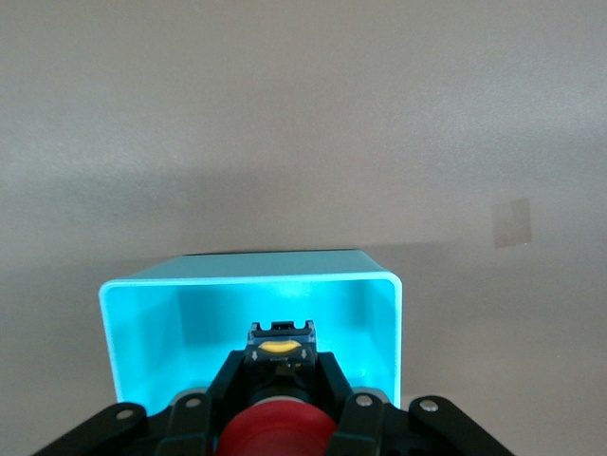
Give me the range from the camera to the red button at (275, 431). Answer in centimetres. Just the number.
10.5
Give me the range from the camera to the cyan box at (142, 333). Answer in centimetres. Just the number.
20.5
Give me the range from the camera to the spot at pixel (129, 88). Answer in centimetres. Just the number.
22.5
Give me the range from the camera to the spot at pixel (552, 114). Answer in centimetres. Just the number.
22.0
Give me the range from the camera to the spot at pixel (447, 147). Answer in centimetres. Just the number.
22.6
